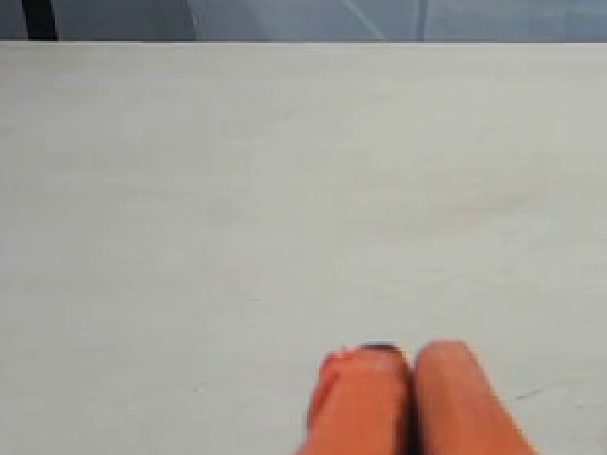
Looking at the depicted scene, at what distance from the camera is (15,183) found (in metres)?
0.579

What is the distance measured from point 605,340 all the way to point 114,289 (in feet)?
0.746

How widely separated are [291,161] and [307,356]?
16.2cm

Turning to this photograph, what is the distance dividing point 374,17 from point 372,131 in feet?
0.682

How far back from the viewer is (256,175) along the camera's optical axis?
0.557m

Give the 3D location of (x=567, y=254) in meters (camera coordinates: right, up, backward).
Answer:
(0.125, -0.013, -0.468)

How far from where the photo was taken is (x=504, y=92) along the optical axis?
609 mm

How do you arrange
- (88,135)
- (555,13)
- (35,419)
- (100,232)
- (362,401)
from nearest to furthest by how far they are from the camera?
1. (362,401)
2. (35,419)
3. (100,232)
4. (88,135)
5. (555,13)

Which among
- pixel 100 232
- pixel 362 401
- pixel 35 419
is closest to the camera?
pixel 362 401

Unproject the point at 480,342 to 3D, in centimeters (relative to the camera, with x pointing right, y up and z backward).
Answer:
(7.5, -4.9, -42.6)

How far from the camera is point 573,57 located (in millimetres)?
639

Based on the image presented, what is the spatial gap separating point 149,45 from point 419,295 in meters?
0.351

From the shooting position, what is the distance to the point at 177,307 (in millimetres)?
469

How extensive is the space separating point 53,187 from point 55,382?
16.2cm

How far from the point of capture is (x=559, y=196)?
50.8 cm

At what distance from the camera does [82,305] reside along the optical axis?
47.9 centimetres

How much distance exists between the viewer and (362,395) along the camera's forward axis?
0.335ft

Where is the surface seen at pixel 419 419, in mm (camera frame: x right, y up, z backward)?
(11, -19, -98)

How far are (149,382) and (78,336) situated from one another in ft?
0.166

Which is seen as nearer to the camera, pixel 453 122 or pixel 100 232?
pixel 100 232

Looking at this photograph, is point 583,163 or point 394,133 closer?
point 583,163

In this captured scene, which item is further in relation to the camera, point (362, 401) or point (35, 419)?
point (35, 419)

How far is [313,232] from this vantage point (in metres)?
0.505
